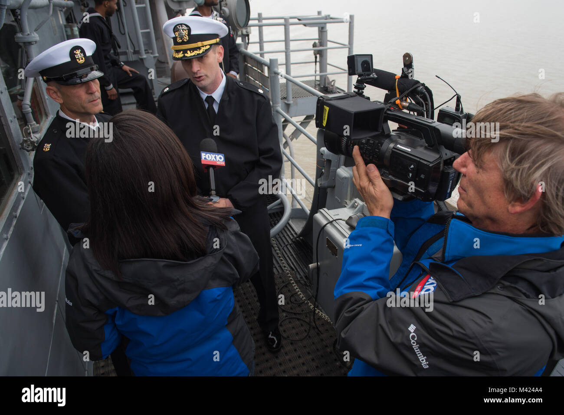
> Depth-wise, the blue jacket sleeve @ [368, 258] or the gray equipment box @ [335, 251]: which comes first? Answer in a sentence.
For the blue jacket sleeve @ [368, 258] versus the gray equipment box @ [335, 251], closer to the camera is the blue jacket sleeve.
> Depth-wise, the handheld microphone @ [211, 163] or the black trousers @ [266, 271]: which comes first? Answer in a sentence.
For the handheld microphone @ [211, 163] versus the black trousers @ [266, 271], closer to the camera is the handheld microphone.
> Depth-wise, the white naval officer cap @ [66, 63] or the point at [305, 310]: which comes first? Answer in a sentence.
For the white naval officer cap @ [66, 63] versus the point at [305, 310], closer to the camera is the white naval officer cap @ [66, 63].
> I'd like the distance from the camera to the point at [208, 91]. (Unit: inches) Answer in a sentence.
The point at [208, 91] sits 84.3 in from the camera.
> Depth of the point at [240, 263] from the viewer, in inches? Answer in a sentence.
From the viewpoint of this photo, the point at [240, 263] is 56.7 in away.
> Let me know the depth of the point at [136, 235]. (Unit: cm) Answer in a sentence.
From the lens, the point at [136, 235] is about 129.3 cm away.
